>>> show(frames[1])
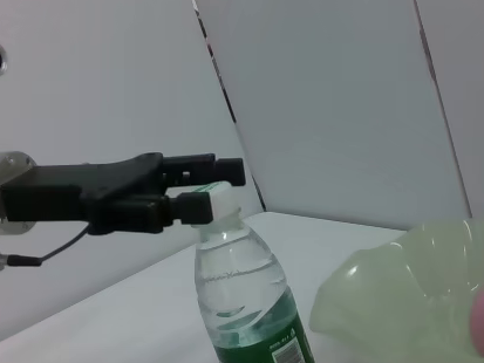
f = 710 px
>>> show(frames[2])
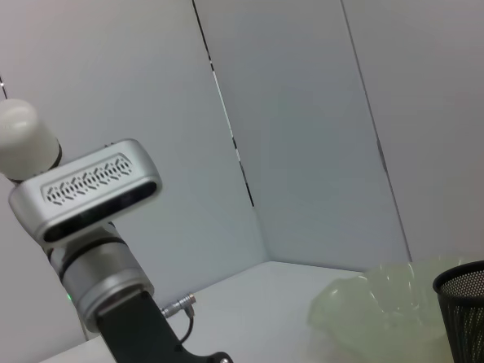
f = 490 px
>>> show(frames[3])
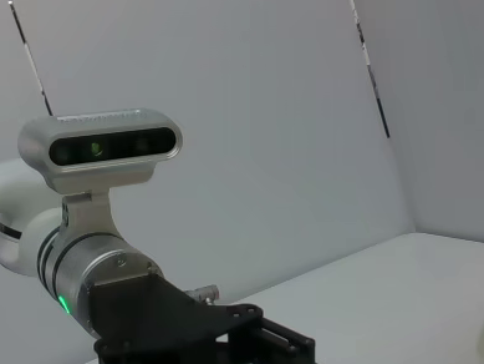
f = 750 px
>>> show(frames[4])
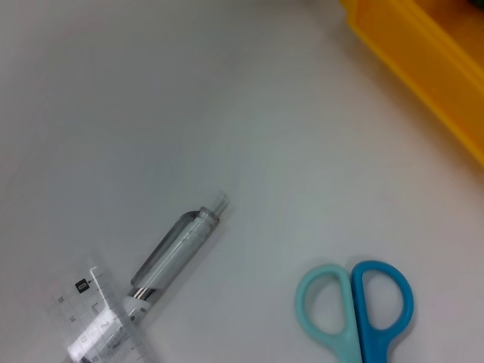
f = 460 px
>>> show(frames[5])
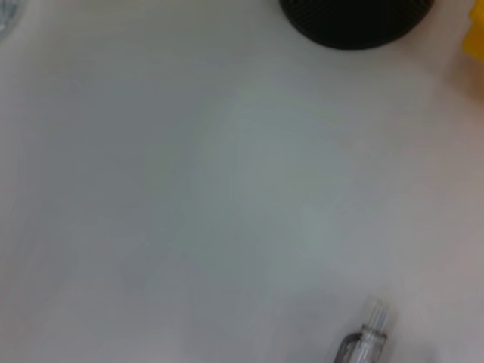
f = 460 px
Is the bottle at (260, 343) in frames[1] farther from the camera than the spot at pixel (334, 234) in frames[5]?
Yes
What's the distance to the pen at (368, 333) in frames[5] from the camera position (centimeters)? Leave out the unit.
19.4
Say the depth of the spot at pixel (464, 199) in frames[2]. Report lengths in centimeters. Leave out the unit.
62.4
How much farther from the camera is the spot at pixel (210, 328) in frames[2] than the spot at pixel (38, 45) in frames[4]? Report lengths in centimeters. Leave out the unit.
52.7
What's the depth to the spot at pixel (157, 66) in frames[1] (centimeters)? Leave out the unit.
95.3
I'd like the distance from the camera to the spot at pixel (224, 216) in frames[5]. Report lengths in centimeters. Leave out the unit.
21.9
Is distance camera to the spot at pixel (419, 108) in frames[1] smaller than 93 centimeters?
Yes
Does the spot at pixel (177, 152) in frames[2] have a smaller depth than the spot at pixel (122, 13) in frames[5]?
No
